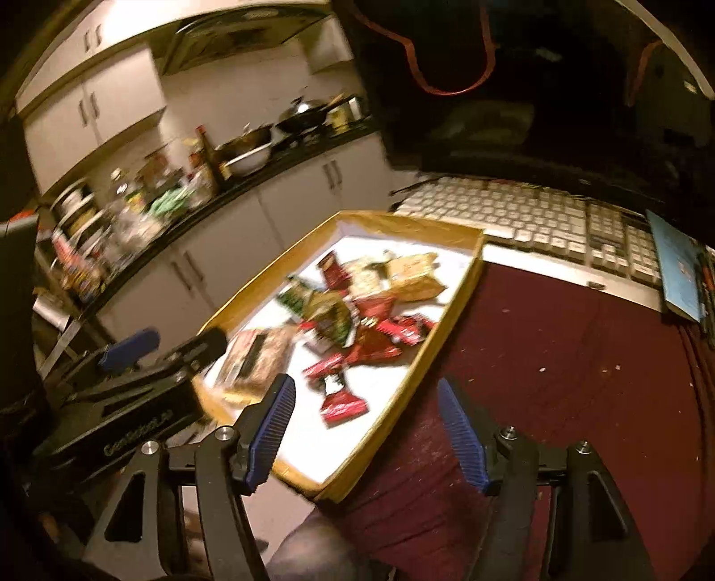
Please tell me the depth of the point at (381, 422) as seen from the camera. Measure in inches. 6.5 inches.
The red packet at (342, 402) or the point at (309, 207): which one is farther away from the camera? The point at (309, 207).
